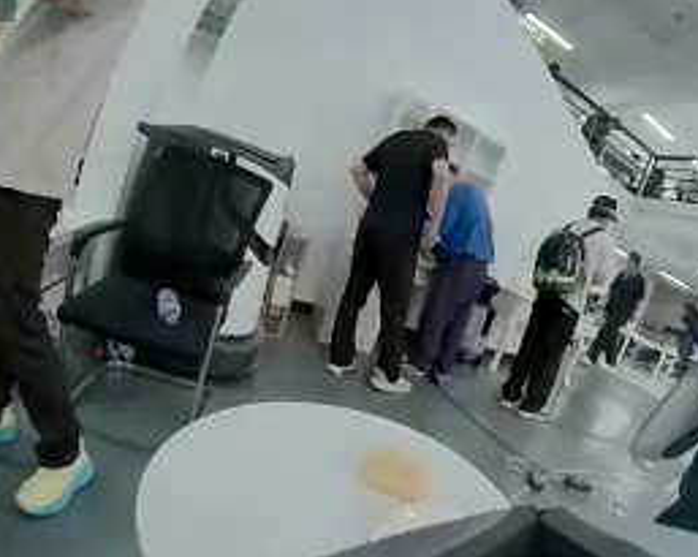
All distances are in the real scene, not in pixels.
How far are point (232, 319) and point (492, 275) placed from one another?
2.41m

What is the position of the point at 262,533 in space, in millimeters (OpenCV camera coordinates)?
(-120, 287, 457)

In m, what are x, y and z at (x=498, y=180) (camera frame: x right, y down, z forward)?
(1.210, -0.860, 3.311)

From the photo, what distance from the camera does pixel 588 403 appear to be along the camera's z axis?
129.09 inches

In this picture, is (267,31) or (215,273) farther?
(267,31)

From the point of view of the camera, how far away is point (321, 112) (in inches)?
117.63

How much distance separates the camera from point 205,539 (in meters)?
0.43

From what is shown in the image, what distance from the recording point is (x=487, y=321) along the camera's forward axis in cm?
334.6

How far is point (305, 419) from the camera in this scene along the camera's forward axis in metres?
0.69

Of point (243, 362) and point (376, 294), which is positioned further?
point (376, 294)

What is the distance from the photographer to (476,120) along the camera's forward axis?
3.15m

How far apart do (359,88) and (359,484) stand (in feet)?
9.58

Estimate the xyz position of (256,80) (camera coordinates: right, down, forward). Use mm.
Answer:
(-692, -1328, 2881)

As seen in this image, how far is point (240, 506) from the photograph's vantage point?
1.605 ft

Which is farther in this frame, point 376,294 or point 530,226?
point 530,226

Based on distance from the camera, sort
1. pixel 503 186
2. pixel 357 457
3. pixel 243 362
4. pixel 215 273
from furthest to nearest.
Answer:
pixel 503 186 → pixel 243 362 → pixel 215 273 → pixel 357 457

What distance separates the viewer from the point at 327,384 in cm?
235.2

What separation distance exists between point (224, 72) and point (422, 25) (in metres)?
1.43

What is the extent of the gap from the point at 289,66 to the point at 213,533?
299.5cm

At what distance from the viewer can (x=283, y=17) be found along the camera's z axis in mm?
2778

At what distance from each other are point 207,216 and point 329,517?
4.650 ft

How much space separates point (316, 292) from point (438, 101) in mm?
1738

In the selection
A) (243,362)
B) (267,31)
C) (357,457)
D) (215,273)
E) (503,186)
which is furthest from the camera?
(503,186)
